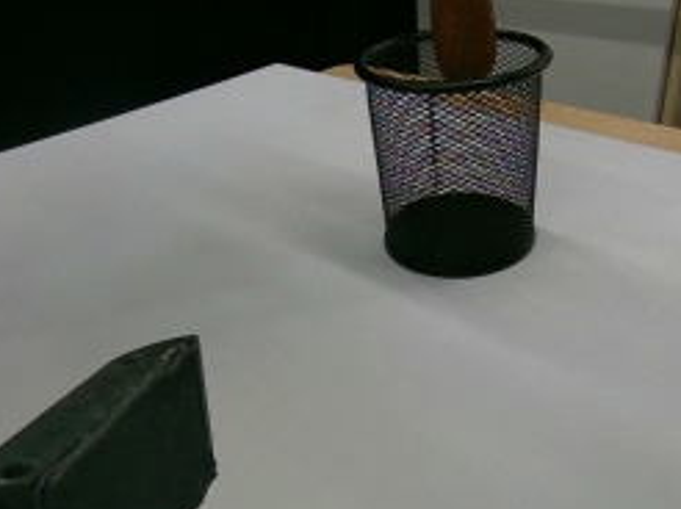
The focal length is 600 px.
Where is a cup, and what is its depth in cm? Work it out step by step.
Location: (455, 147)
Opposite edges: (375, 156), (538, 152)
Apparent size = √((538 - 375)² + (156 - 152)²) = 163 px
Real size ≈ 7.8 cm
Depth = focal length × real size / apparent size = 600 × 7.8 / 163 = 28.7 cm
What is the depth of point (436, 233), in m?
0.293
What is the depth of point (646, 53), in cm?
137.2
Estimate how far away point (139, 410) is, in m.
0.071
